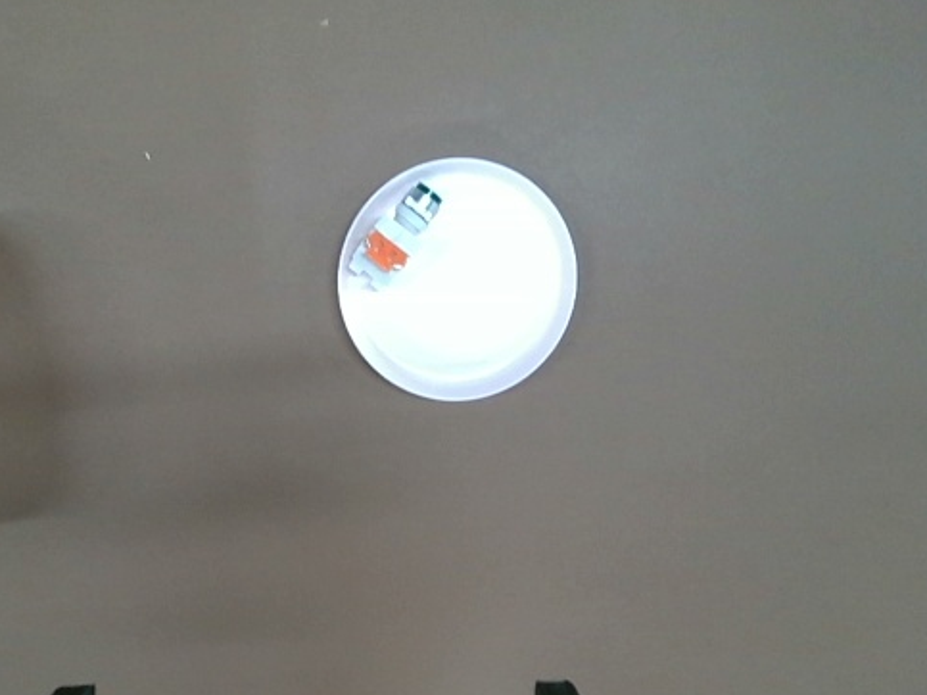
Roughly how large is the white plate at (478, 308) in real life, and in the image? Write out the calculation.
Physical size ~ 18.7 cm
Opposite edges: (457, 158), (457, 400)
Apparent size = 400 - 158 = 242 px
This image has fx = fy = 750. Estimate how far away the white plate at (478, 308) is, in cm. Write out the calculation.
Depth = focal length * physical size / apparent size = 750 * 18.7 / 242 = 58.0 cm
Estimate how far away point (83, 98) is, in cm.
56.7
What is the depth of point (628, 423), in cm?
61.3
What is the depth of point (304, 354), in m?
0.607
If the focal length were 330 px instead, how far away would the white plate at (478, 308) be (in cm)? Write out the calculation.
Depth = focal length * physical size / apparent size = 330 * 18.7 / 242 = 25.5 cm
